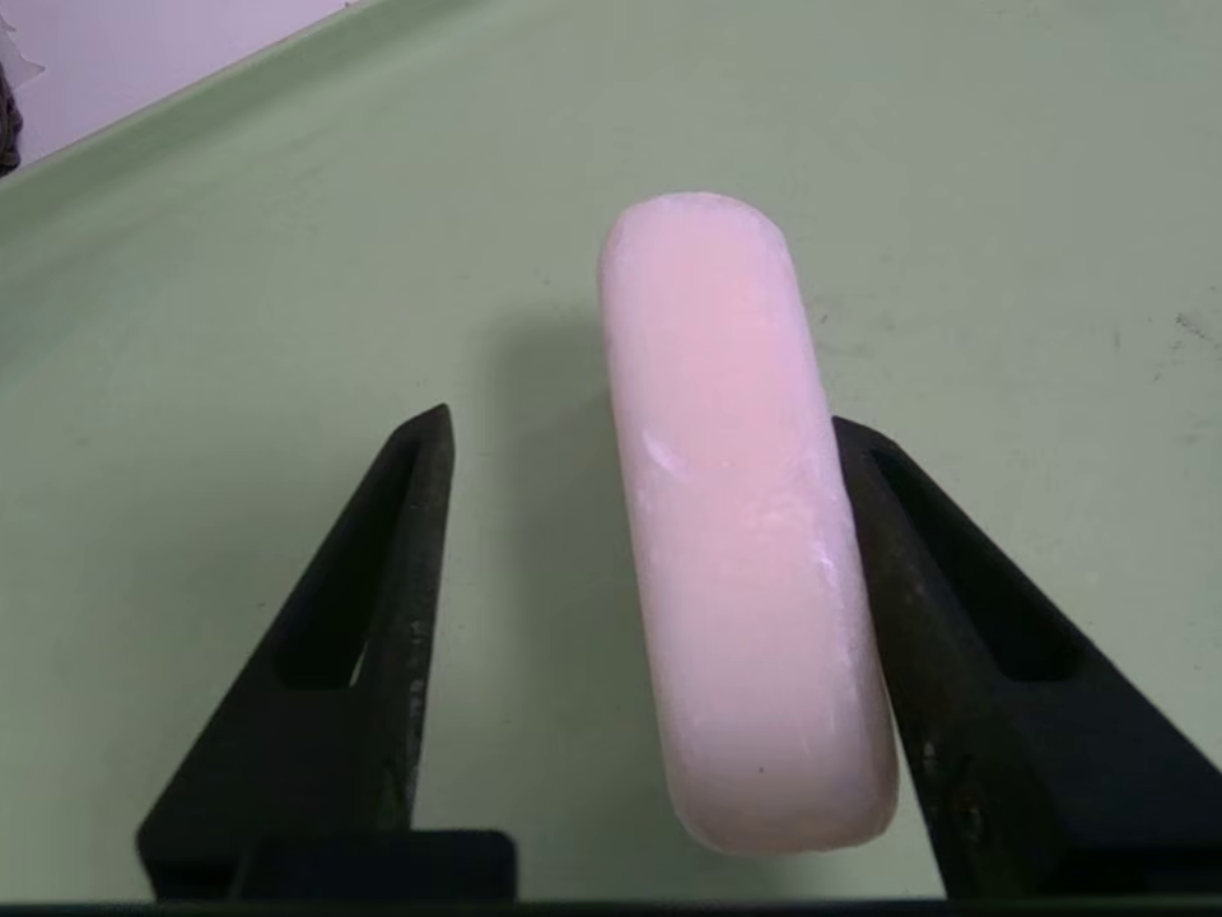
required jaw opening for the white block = 3 centimetres
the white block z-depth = 10 centimetres
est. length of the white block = 8 centimetres
